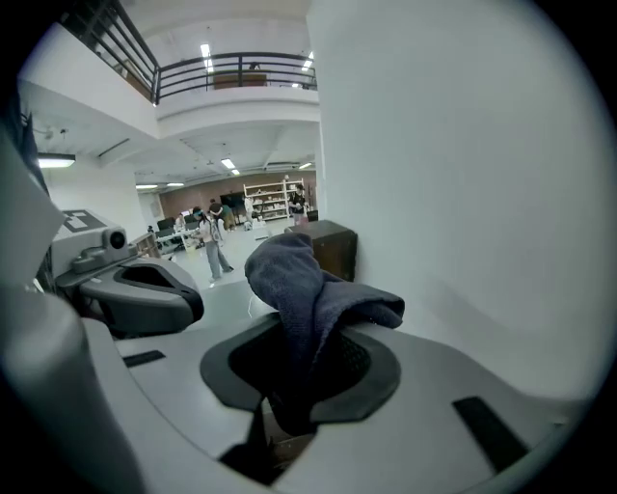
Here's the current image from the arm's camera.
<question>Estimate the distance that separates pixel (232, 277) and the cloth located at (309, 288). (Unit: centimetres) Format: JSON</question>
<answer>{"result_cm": 313.8}</answer>
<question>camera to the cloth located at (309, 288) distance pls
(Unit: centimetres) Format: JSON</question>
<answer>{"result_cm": 9.8}</answer>
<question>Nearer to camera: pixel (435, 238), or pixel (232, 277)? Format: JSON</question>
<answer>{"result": "pixel (435, 238)"}</answer>
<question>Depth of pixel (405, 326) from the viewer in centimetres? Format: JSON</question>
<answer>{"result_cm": 24.0}</answer>
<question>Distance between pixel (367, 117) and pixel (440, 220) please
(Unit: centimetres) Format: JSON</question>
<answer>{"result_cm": 22.2}</answer>
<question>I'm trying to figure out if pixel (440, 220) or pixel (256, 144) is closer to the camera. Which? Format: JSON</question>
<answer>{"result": "pixel (440, 220)"}</answer>
